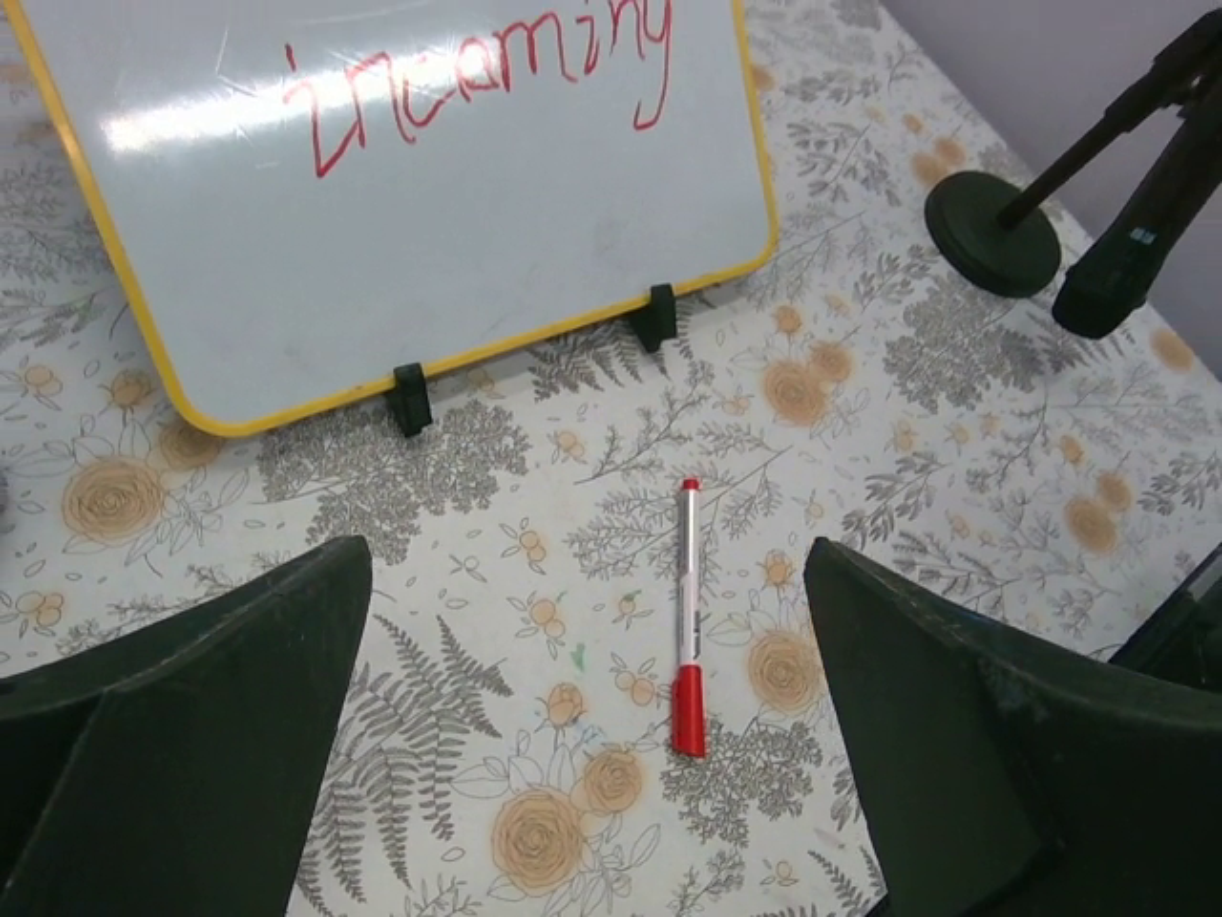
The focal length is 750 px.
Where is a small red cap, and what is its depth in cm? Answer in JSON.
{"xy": [690, 686], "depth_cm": 35.6}
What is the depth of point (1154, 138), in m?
0.608
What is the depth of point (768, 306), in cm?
48.8
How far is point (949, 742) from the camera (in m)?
0.091
